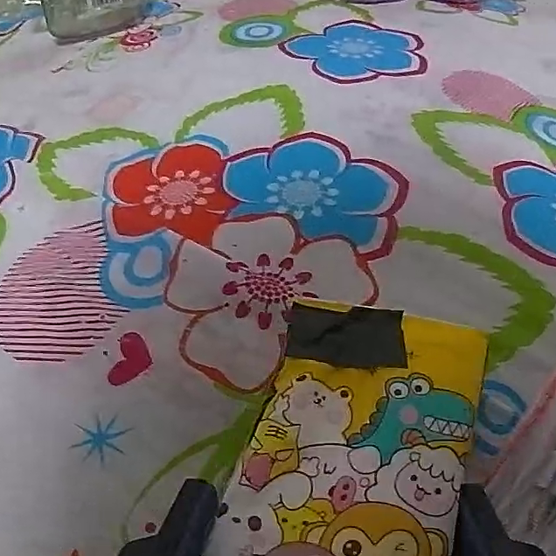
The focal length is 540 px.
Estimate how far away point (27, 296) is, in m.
0.17
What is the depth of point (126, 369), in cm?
15.4
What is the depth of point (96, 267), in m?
0.18
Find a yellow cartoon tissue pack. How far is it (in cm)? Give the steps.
Pixel: (339, 502)
Edges: (249, 443), (463, 482)
Apparent size = sqrt((463 - 249)^2 + (482 - 443)^2) = 218 px
Actual size ≈ 4.7 cm
Distance = focal length * actual size / apparent size = 540 * 4.7 / 218 = 11.6 cm
